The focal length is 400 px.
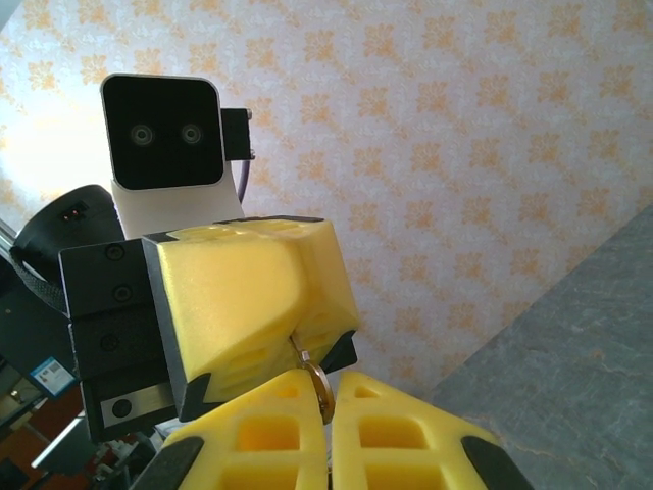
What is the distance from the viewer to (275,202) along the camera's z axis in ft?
2.233

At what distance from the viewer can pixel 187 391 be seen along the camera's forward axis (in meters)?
0.096

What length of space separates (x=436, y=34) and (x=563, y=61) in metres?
0.202

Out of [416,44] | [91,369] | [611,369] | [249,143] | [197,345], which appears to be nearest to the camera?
[197,345]

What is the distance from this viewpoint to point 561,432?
0.422 m

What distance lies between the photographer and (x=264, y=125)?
25.88 inches

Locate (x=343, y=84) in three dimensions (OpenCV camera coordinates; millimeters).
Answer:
(20, -252, 638)

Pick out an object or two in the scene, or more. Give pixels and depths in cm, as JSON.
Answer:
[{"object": "key", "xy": [303, 354], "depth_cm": 10.3}, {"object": "padlock", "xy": [322, 392], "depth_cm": 8.0}]

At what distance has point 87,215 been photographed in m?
0.207

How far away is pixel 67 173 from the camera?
69.1 cm

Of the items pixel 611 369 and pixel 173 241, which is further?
pixel 611 369

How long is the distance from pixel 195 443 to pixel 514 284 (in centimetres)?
70.7

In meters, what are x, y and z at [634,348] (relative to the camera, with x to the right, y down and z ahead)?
(0.330, 0.116, 0.429)

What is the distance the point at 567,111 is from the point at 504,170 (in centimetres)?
13.0

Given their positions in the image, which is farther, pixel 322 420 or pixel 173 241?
pixel 173 241

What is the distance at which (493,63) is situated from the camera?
2.029ft

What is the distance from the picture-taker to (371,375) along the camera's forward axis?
73.2 centimetres
